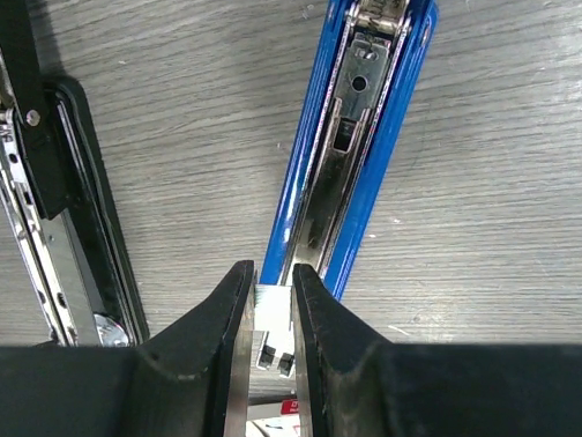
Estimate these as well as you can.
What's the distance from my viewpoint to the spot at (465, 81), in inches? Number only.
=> 5.6
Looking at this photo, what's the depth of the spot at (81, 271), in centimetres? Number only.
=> 21.0
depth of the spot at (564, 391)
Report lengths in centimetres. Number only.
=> 3.2
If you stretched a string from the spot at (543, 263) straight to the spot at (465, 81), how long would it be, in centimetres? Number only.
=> 7.6
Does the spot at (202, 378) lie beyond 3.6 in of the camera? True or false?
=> False.
